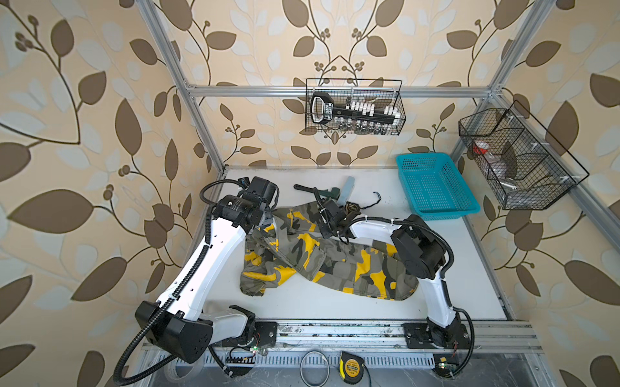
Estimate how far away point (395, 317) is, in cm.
79.1
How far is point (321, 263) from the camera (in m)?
0.863
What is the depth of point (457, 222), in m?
1.020
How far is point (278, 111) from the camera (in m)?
1.020
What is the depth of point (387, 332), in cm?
76.8
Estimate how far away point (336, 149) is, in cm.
117.6
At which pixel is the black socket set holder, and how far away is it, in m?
(324, 108), 0.859 m
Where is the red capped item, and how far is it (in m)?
(481, 147), 0.821 m
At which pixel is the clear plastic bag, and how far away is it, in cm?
(502, 171), 81.4 cm
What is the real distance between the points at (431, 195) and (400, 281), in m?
0.487
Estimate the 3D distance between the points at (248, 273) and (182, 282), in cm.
41.9
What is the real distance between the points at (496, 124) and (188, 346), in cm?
110.9
